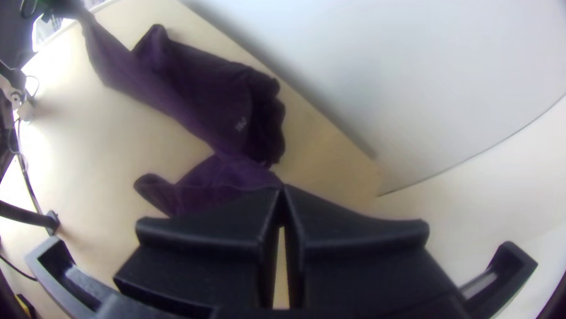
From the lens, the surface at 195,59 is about 0.484 metres away.
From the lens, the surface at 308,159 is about 0.543 metres away.
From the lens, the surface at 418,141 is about 0.679 metres away.
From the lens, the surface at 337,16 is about 0.518 metres away.
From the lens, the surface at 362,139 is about 0.843 metres away.
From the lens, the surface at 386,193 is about 1.011 metres away.
